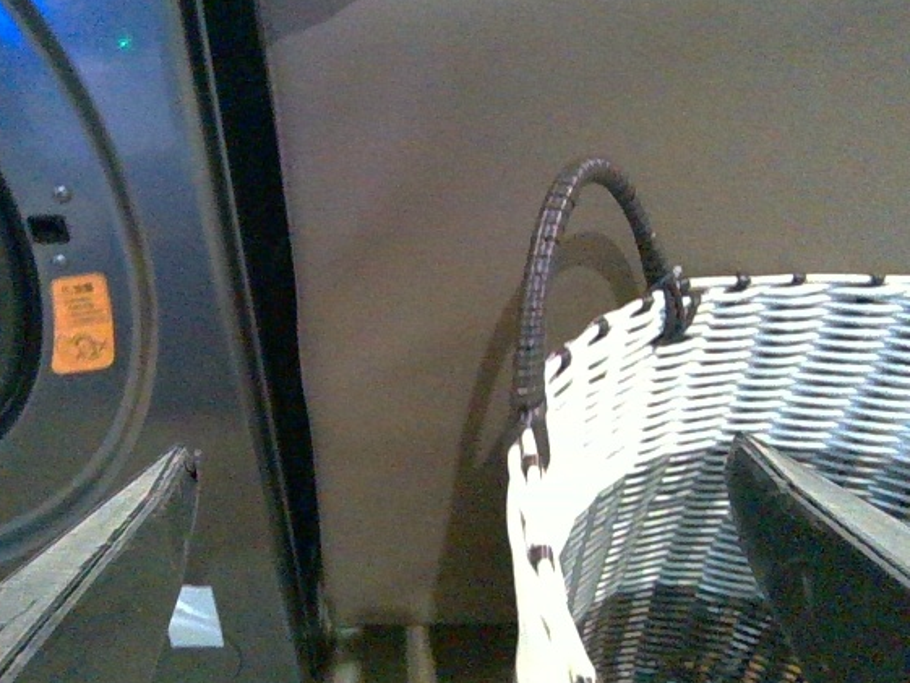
**Question:** Which way should the dark handle @ (594,171) be pushed to move it toward the middle of the photo, right or left?
(a) right
(b) left
**Answer:** (b)

**Question:** Would the dark handle @ (594,171) appear on the left or right if this photo were shown unmirrored?
(a) left
(b) right
**Answer:** (b)

**Question:** If a curtain were drawn across the photo starting from the right edge, would the woven basket @ (638,594) be hidden before the centre is?
(a) no
(b) yes
**Answer:** (b)

